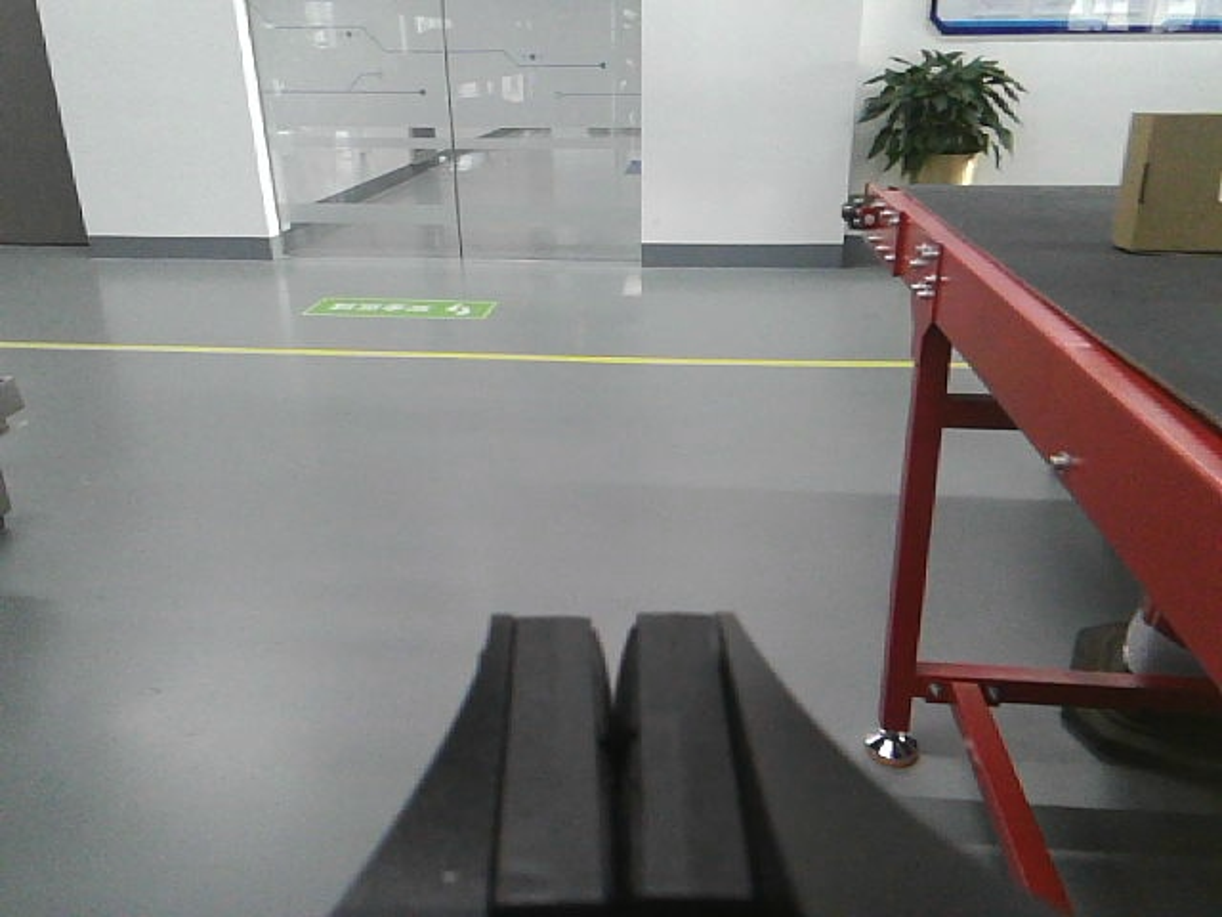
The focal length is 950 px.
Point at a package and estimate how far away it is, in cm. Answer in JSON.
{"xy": [1167, 182], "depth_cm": 110.1}
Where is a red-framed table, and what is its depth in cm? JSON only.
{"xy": [1072, 384], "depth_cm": 75.1}
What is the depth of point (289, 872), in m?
1.210
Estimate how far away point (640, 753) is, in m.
0.095
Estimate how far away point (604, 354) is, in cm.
313.5
